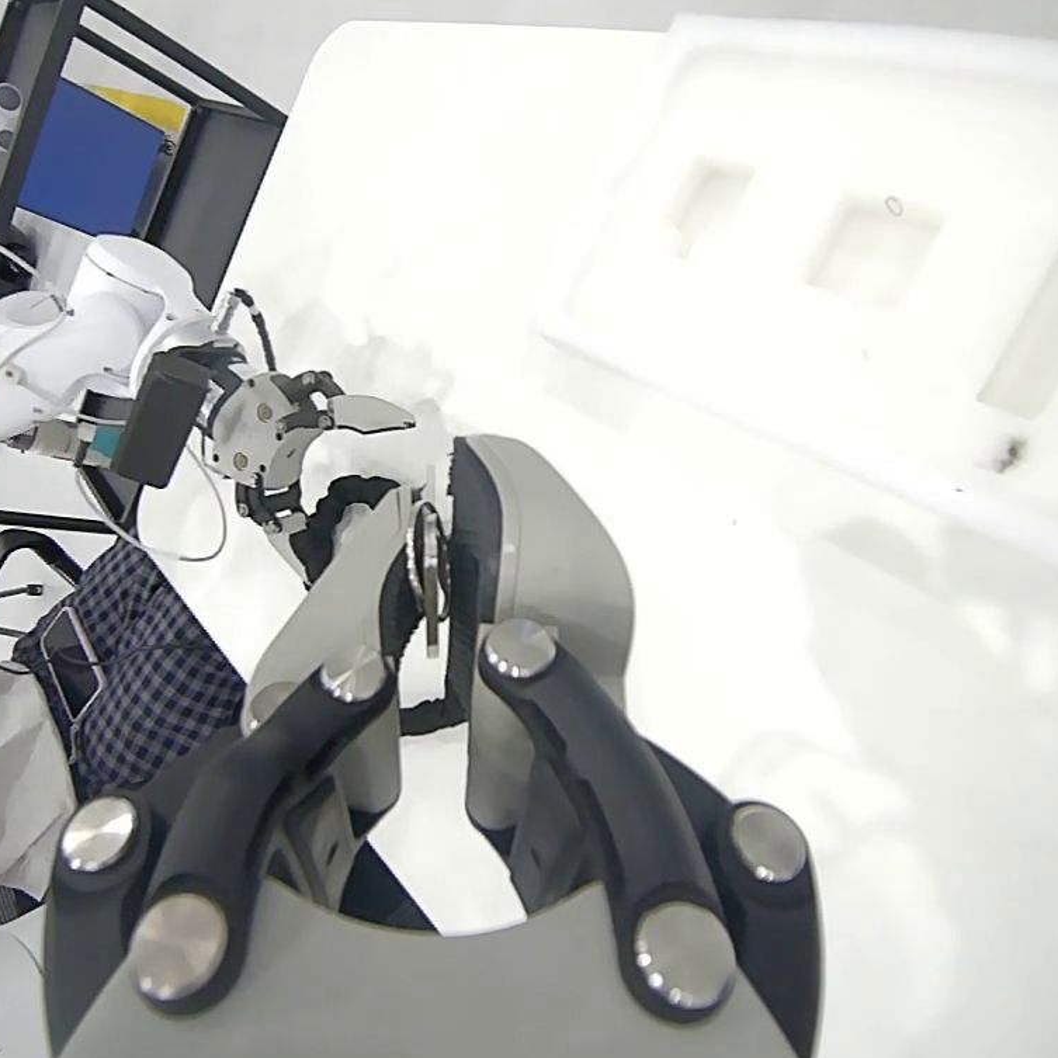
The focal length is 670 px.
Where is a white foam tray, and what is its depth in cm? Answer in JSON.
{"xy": [928, 263], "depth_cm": 30.1}
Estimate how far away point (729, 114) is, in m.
0.365
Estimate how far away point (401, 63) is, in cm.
58.7
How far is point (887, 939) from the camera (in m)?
0.295
